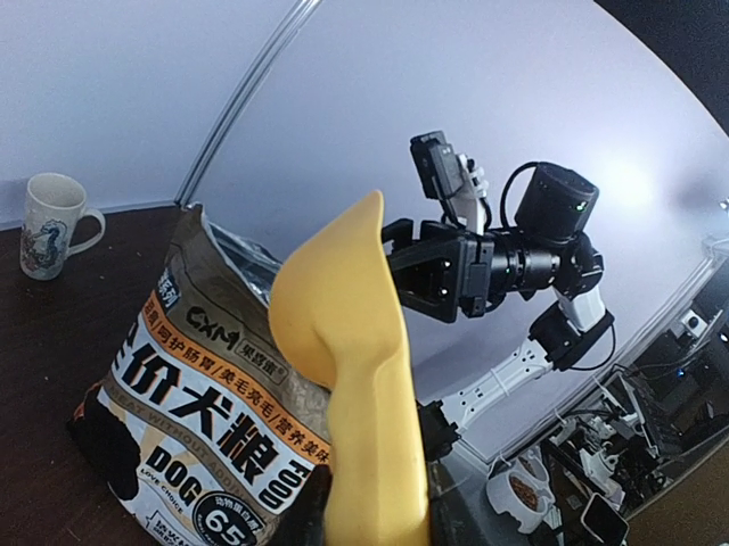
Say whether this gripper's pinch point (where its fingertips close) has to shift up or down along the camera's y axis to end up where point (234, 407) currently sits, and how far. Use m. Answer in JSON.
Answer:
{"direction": "down", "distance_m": 0.037}

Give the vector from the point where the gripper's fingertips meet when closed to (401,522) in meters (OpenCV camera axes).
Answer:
(0.005, -0.002, -0.022)

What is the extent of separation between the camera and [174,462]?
260mm

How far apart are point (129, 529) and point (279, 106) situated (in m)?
0.826

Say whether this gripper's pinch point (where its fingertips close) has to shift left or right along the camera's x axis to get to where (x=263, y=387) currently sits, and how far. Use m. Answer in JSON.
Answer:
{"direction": "left", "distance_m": 0.079}

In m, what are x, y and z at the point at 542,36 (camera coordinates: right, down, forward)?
(0.333, -0.491, 0.601)

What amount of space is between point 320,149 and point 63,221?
53.3 centimetres

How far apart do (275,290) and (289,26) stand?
2.760ft

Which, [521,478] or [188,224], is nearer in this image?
[188,224]

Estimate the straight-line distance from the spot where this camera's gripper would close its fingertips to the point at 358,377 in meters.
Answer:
0.030

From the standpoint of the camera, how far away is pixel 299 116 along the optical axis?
777 mm

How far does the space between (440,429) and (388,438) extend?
1.752 feet

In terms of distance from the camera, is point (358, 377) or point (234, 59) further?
point (234, 59)

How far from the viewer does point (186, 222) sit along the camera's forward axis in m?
0.267

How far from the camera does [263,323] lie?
240mm

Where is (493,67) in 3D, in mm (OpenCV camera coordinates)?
(234, -426, 647)

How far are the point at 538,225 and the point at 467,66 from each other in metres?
0.521

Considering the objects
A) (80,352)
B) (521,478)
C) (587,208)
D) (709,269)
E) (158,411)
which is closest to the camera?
(158,411)

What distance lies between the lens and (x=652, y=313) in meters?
0.660

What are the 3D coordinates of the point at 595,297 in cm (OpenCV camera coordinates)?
(30.1, 1.8, 46.5)

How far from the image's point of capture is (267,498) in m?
0.244

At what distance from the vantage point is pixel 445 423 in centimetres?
57.4

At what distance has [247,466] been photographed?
0.250 m

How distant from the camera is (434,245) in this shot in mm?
272

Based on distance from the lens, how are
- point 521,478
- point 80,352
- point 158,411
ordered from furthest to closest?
point 521,478, point 80,352, point 158,411

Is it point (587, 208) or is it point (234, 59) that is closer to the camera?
point (587, 208)

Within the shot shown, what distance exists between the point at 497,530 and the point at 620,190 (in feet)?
2.376
